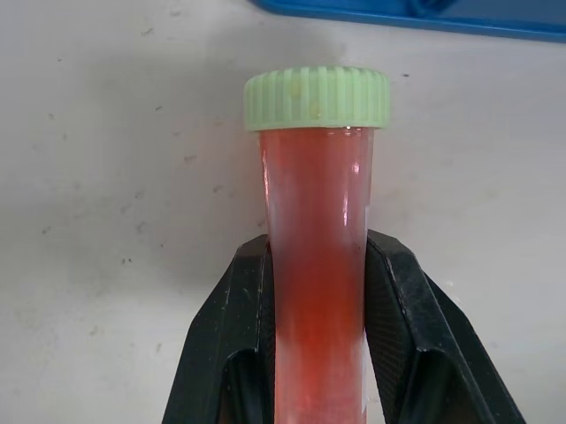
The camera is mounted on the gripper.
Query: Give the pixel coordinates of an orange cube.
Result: Not in view.
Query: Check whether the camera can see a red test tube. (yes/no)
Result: Yes.
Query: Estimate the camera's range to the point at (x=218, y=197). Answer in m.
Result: 0.107 m.
